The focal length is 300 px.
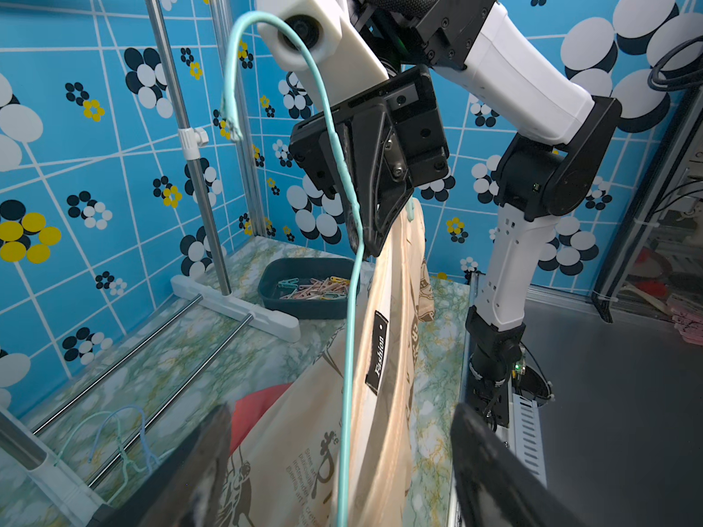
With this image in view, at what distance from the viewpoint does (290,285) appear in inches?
32.38

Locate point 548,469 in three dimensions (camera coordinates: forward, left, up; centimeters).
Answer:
(48.7, -29.5, -29.1)

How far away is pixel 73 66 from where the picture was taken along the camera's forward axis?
50.5 cm

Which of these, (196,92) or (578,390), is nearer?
(578,390)

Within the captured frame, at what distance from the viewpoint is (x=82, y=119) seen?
21.07 inches

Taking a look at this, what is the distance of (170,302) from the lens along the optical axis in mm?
774

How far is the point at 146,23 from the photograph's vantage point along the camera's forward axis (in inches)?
23.68

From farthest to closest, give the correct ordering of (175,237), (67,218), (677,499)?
(175,237) → (67,218) → (677,499)

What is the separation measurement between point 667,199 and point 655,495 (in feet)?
1.565

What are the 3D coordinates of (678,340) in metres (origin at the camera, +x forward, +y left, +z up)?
(0.694, -0.699, -0.154)

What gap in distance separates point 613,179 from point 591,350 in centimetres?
33.4

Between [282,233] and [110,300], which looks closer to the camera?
[110,300]

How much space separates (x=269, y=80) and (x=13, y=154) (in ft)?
1.871

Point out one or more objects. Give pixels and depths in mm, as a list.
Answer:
- dark tray (308, 310): 706 mm

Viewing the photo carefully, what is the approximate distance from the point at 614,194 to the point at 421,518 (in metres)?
0.683

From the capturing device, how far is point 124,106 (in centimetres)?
59.9

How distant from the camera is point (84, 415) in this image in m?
0.530

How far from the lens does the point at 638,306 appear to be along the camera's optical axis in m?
0.753
